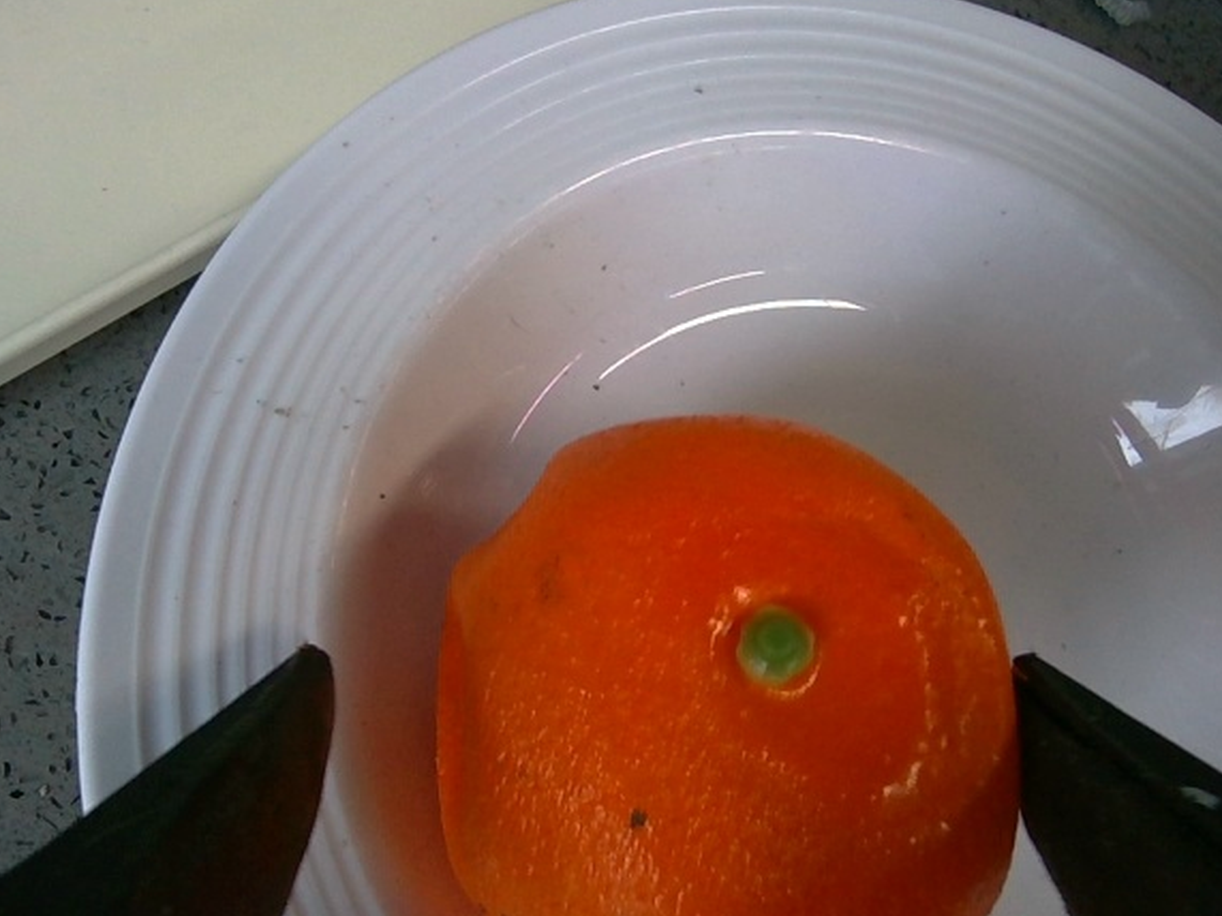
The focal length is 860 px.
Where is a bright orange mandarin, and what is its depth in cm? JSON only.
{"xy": [732, 786], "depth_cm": 8.4}
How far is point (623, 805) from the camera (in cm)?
8.4
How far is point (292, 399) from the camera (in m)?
0.121
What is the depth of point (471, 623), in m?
0.096
